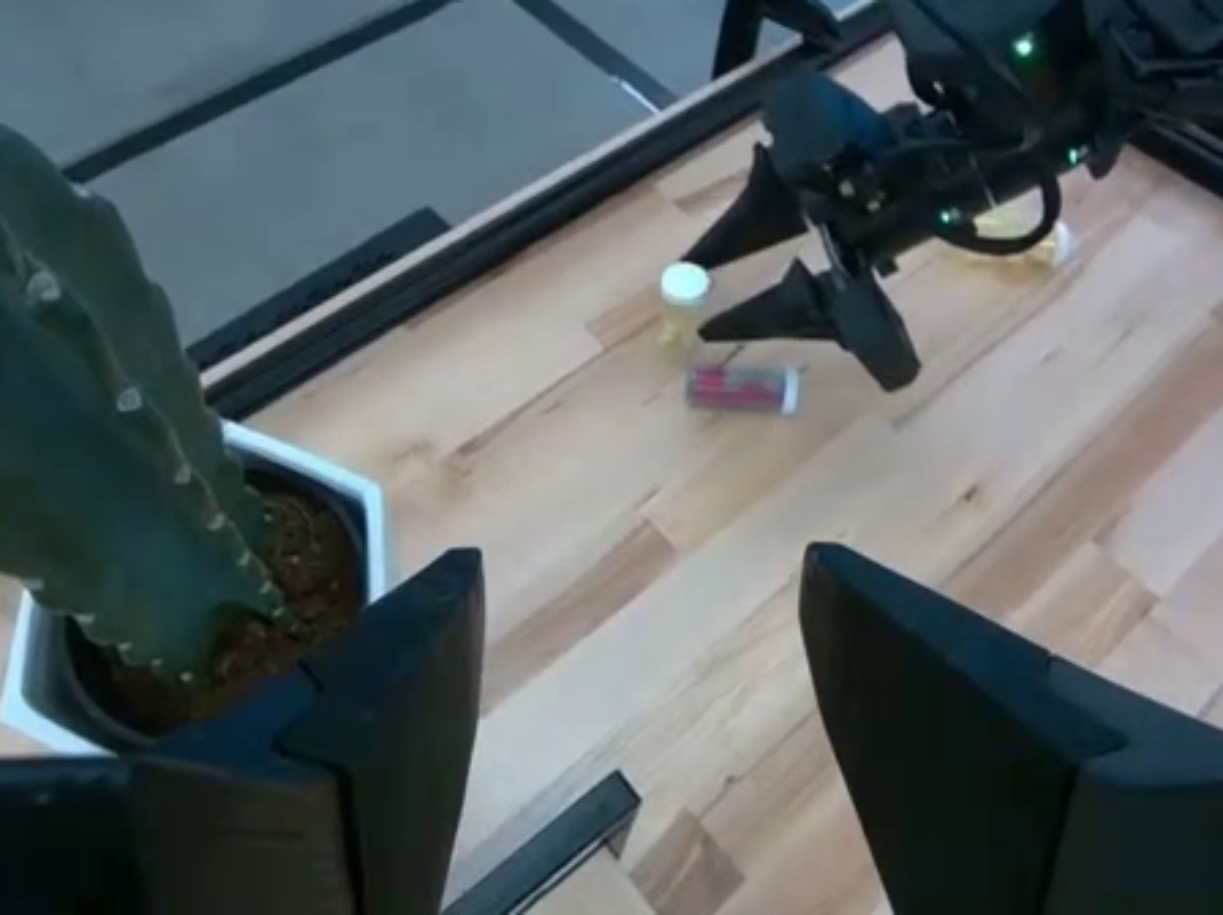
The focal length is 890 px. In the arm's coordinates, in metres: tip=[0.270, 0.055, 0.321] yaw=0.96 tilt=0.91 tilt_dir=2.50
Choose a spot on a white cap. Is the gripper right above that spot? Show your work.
White cap: pixel (682, 276)
Where the gripper would land: (580, 807)
Gap right in the image ≈ 0.066 m
Gap up in the image ≈ 0.299 m
Image right, in the arm's axes = (cos(yaw), sin(yaw)) = (cos(0.96), sin(0.96)) = (0.574, 0.819)
Image up, in the arm's axes = (-sin(yaw), cos(yaw)) = (-0.819, 0.574)
Move = gap right × image right + gap up × image up = 0.066 × (0.574, 0.819) + 0.299 × (-0.819, 0.574) = (-0.207, 0.226) m
Goal = tip + move = (0.270, 0.055) + (-0.207, 0.226) = (0.063, 0.281) m
Length of the move = √((-0.207)² + 0.226²) = 0.306 m
Lined up (within 0.02 m)? 0.306 ≥ 0.02, so no
